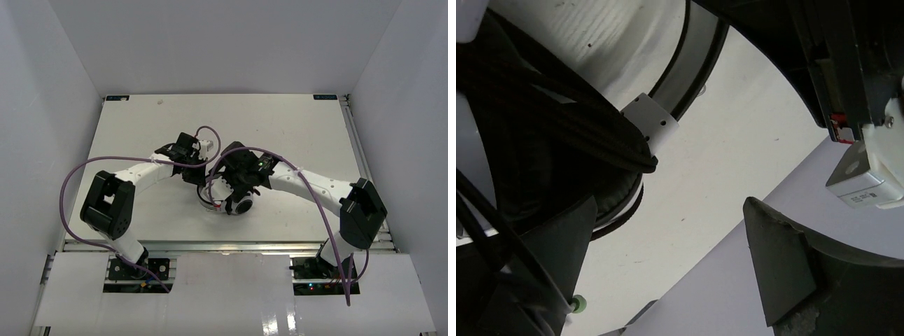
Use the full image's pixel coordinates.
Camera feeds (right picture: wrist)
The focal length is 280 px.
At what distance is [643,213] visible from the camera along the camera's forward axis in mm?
384

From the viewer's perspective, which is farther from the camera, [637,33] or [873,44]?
[637,33]

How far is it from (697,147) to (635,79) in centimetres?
13.8

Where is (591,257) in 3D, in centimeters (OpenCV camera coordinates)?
(-12.6, 12.1, 38.7)

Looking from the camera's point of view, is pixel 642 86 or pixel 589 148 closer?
pixel 589 148

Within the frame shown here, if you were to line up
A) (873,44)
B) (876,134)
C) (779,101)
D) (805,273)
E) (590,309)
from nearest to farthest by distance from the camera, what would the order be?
(805,273)
(873,44)
(876,134)
(779,101)
(590,309)

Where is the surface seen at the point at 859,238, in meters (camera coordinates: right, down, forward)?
(0.335, 0.124, 0.506)

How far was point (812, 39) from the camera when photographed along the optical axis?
0.113 meters

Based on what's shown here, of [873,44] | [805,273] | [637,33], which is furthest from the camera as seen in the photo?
[637,33]

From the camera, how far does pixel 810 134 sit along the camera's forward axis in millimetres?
514

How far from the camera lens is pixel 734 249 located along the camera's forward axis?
0.632m

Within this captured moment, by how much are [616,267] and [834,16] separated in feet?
1.457

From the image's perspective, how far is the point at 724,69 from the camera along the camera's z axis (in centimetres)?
28.2

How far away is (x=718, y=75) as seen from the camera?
28.3 centimetres

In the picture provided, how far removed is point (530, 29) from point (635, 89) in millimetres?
90

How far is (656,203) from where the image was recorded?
383 mm

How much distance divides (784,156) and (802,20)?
0.434 m

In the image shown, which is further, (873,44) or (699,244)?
(699,244)

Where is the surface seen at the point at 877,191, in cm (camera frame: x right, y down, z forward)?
(10.7, 1.0, 14.7)

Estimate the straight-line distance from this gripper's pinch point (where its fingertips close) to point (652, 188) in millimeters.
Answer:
208

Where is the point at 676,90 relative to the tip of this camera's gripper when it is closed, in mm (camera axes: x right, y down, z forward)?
(3, -75, 47)

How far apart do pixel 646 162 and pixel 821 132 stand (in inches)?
18.82

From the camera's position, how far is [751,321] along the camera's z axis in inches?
22.70

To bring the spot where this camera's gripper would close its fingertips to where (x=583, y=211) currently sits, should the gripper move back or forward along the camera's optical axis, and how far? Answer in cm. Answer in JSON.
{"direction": "back", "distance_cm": 1.9}

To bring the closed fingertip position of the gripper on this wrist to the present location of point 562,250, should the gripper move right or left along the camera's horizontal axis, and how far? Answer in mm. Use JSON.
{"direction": "left", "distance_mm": 40}

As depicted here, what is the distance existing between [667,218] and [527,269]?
13.88 inches

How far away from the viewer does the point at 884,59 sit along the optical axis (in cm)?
10.4
